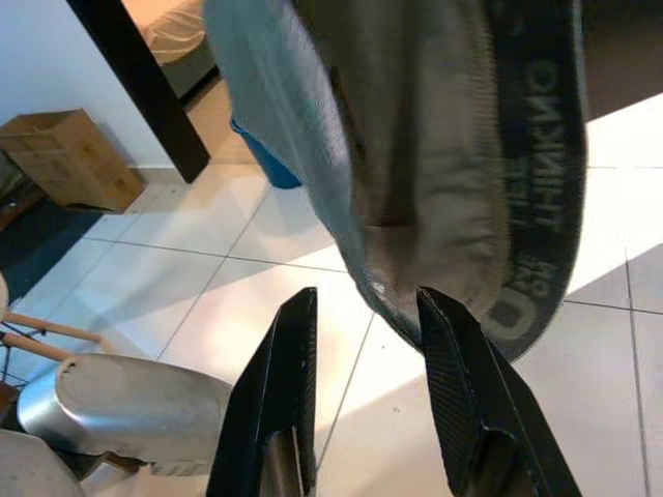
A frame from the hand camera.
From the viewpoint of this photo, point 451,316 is 0.09m away.
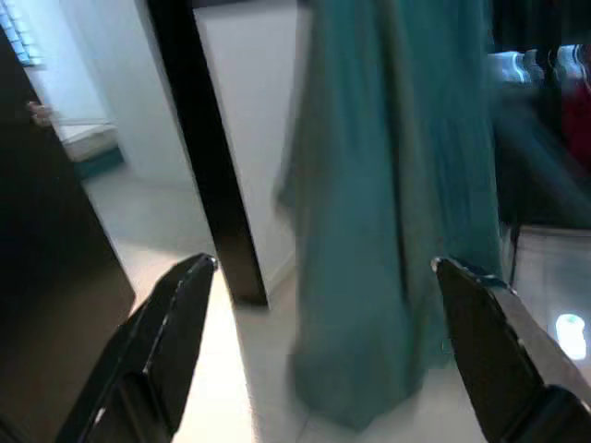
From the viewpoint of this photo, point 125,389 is 0.06m away.
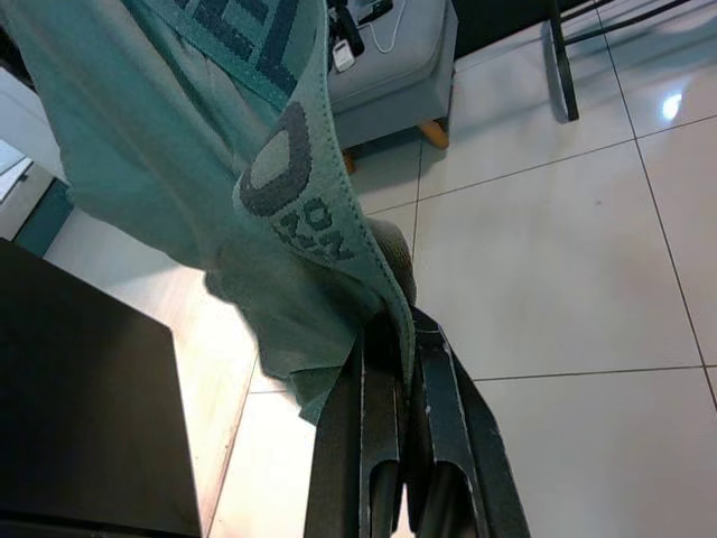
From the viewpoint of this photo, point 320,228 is 0.07m away.
